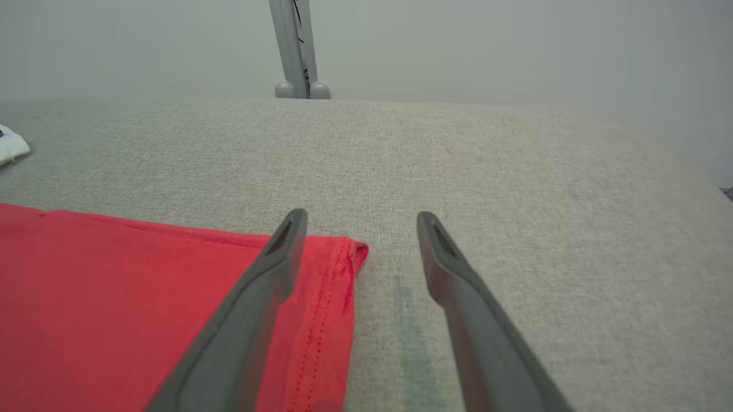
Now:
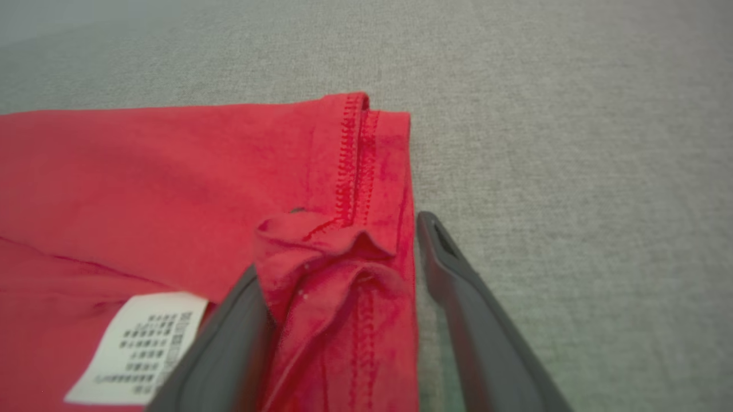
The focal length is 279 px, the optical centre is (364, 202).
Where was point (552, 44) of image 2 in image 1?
[524, 310]
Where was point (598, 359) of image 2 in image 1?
out of view
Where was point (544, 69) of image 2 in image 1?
hidden
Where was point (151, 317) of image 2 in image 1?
out of view
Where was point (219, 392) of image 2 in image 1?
on the gripper
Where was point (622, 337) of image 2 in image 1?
out of view
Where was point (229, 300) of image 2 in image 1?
on the gripper
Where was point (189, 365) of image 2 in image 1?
on the gripper
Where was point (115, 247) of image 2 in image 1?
out of view
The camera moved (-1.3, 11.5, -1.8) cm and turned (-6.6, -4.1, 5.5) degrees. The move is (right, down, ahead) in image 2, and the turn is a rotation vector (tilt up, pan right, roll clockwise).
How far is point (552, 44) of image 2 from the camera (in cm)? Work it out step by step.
Match in image 1: (524, 310)
Lens distortion: small
With the camera's turn undone = (524, 310) rotated by (6.6, 4.1, -5.5) degrees = (554, 262)
Shift in y = 262 − 44 = 218 px
Pixels from centre = 262 − 202 = 60 px
Depth = (focal length × move down − pixels from centre × move ahead) ÷ shift = (279 × 11.5 − 60 × (-1.8)) ÷ 218 = (3208.5 − (-108)) ÷ 218 = 3316.5 ÷ 218 = 15.2 cm
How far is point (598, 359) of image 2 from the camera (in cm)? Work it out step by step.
Match in image 1: out of view, so can't triangulate
Depth by eye ≈ 7.3 cm
